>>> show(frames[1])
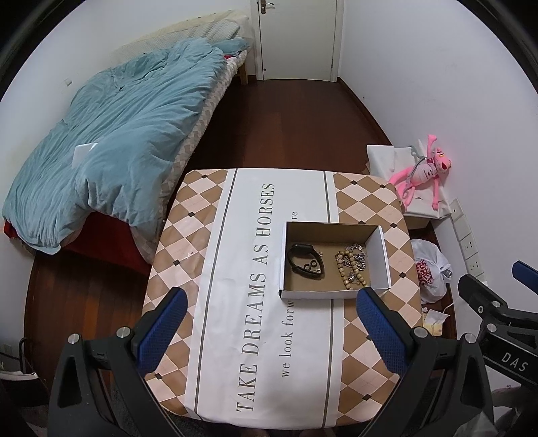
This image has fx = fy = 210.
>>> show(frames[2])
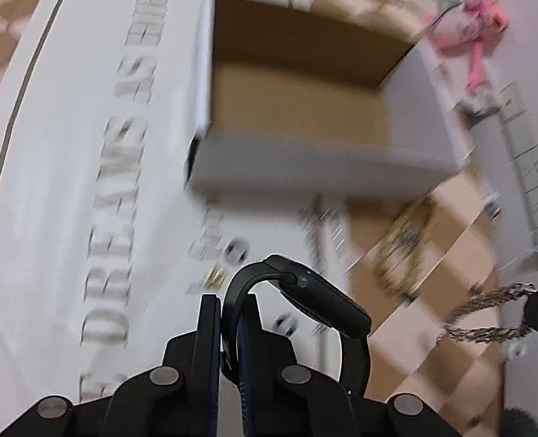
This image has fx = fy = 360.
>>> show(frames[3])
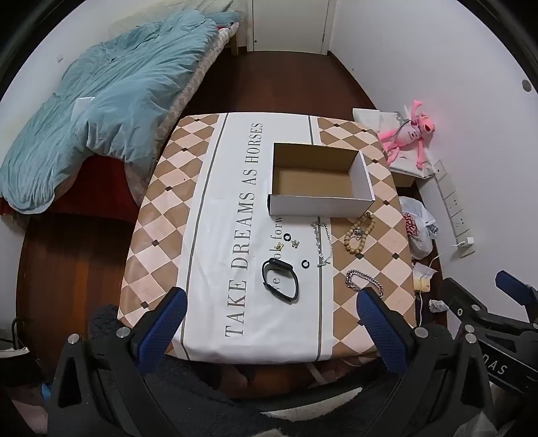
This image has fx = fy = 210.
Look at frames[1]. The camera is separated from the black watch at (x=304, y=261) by 0.386 m.
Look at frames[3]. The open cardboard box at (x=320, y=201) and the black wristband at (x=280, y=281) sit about 0.145 m from each other.
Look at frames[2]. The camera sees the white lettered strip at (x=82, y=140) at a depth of 0.218 m.
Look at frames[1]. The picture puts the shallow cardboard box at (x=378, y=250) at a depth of 0.332 m.
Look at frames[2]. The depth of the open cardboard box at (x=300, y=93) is 0.282 m.
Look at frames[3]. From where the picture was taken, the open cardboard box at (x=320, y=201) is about 0.330 m away.
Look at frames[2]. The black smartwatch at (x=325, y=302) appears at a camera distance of 0.129 m.
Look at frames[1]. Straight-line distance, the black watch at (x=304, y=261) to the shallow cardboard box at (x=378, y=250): 0.141 m.
